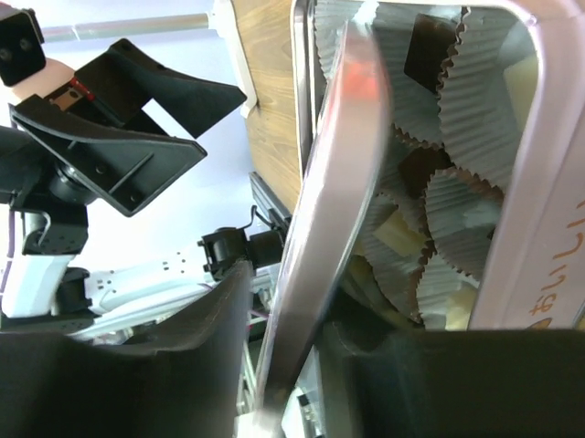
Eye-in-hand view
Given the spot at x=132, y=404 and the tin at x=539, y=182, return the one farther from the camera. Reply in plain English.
Farther: the tin at x=539, y=182
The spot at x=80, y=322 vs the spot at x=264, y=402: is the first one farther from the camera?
Yes.
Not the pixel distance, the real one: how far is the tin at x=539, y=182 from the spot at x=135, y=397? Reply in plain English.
0.099 meters
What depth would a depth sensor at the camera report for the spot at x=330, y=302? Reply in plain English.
Depth: 0.092 meters.
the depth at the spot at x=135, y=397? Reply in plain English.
Depth: 0.061 meters.
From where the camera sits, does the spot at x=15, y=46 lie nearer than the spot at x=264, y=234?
Yes.
